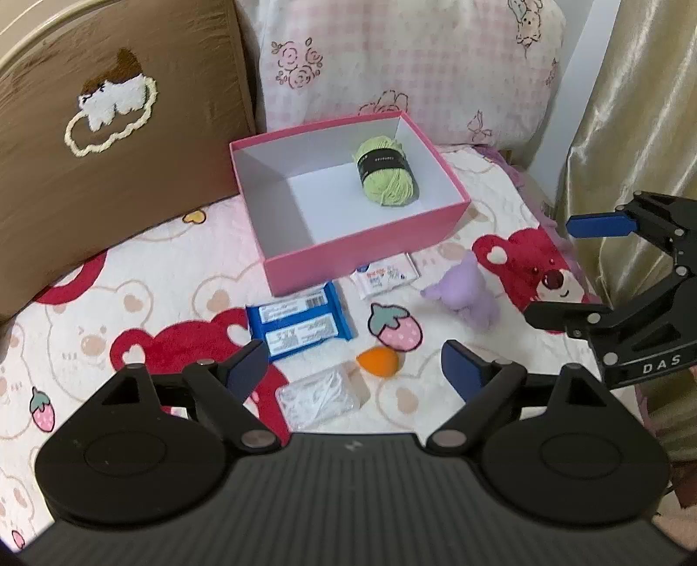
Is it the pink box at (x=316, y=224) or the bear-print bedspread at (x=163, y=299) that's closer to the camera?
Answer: The bear-print bedspread.
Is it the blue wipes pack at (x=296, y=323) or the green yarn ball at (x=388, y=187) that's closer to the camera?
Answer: The blue wipes pack.
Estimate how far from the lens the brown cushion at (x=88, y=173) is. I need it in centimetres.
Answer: 32.4 cm.
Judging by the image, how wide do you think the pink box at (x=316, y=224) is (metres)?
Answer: 0.310 m.
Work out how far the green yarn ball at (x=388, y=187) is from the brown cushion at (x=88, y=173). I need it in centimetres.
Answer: 45.1 cm.
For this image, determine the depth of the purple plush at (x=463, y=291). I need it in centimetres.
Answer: 43.7 cm.
